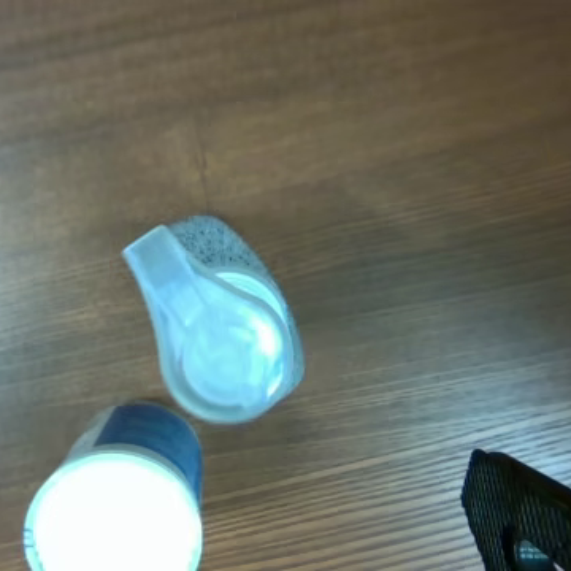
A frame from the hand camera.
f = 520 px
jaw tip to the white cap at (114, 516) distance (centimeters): 16.1
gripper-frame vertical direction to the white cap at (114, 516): down
